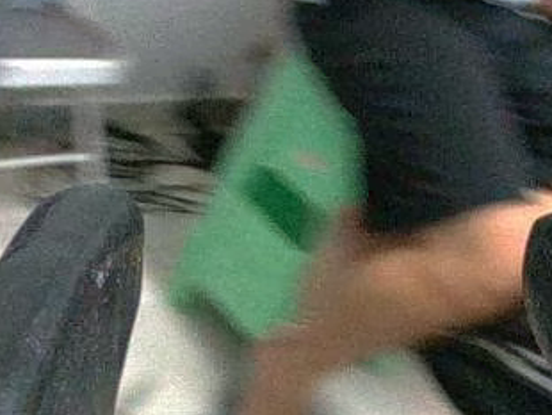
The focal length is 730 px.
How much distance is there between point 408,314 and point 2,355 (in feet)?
2.699

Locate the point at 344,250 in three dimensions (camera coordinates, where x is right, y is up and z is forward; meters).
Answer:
(0.091, -0.056, 0.957)

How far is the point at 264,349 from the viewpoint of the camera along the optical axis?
104.1cm

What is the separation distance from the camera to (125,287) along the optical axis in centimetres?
9.2

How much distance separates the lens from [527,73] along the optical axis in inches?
38.35

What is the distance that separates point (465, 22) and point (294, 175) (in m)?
0.345

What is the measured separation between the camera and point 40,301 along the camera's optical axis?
0.230 ft

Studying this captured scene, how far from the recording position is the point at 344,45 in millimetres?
913

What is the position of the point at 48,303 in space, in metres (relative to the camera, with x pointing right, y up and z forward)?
(-0.022, -0.009, 0.070)

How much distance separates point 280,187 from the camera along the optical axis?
1.125m

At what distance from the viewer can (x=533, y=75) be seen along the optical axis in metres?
0.975

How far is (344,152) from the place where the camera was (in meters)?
1.047

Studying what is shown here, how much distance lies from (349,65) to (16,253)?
33.71 inches

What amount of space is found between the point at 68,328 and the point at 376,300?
82.4cm

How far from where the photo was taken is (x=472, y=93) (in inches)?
33.78

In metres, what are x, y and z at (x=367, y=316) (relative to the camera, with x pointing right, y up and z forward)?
(0.112, -0.132, 0.887)
